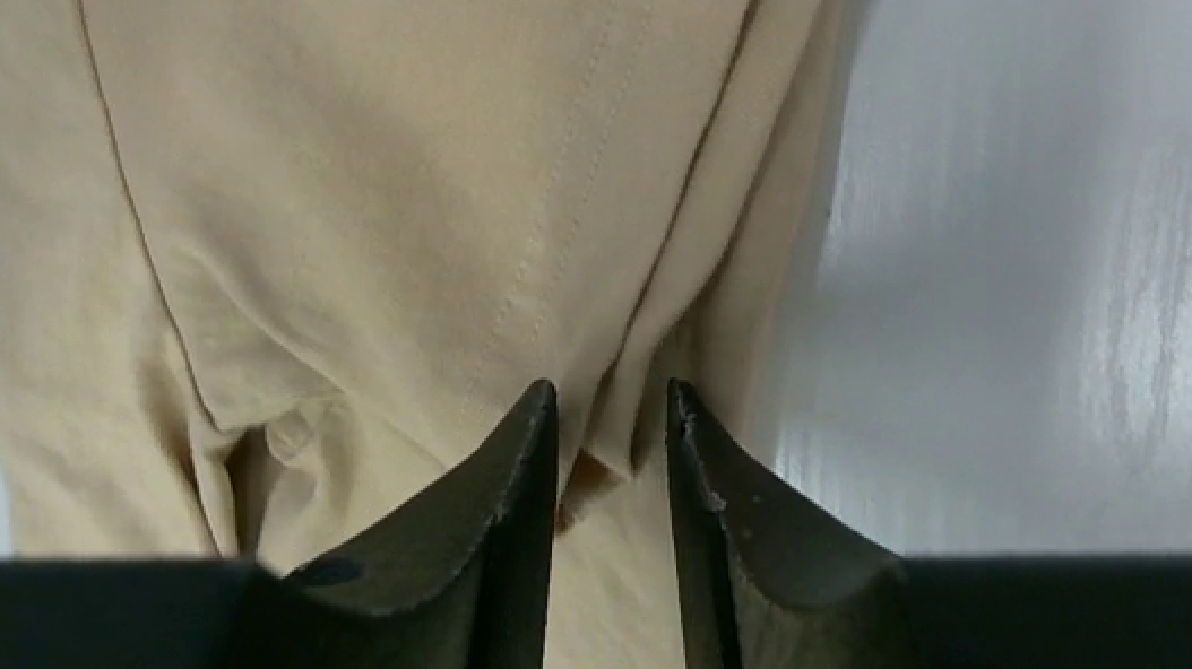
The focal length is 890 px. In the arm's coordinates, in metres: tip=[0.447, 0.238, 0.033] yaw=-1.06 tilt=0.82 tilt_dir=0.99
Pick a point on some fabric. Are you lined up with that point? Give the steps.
Fabric: at (607, 405)
Where the gripper would land if it went straight down: (617, 398)
Offset right in the picture: about -0.002 m
Offset up in the picture: about -0.002 m
Picture right, in the arm's axes = (cos(yaw), sin(yaw)) = (cos(-1.06), sin(-1.06)) = (0.489, -0.872)
Picture up, in the arm's axes = (-sin(yaw), cos(yaw)) = (0.872, 0.489)
Move = offset right * picture right + offset up * picture up = -0.002 * (0.489, -0.872) + (-0.002) * (0.872, 0.489) = (-0.003, 0.001) m
Goal = tip + move = (0.447, 0.238) + (-0.003, 0.001) = (0.444, 0.239) m
Distance to move = sqrt((-0.003)^2 + 0.001^2) = 0.003 m
Lined up (within 0.02 m)? 0.003 < 0.02, so yes
